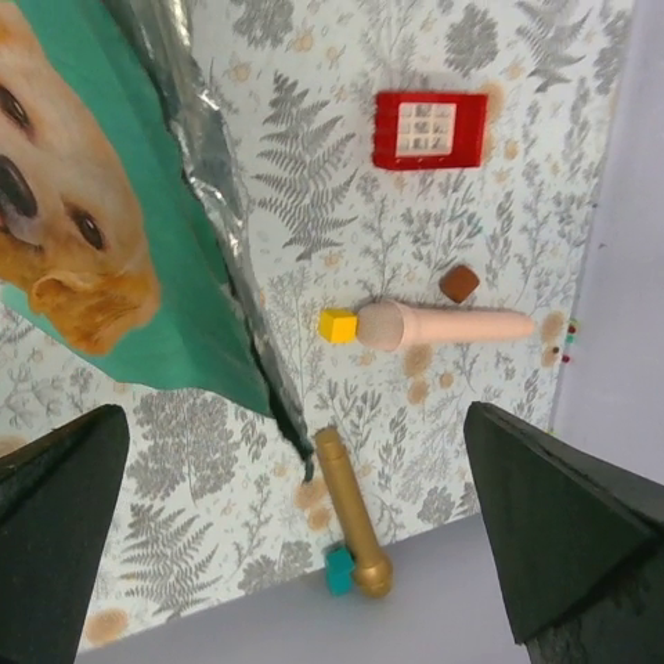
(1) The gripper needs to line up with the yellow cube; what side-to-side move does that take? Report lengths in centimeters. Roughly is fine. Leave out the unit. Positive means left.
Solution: -4
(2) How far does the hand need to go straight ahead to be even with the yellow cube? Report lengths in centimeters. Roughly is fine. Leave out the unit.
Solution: 28
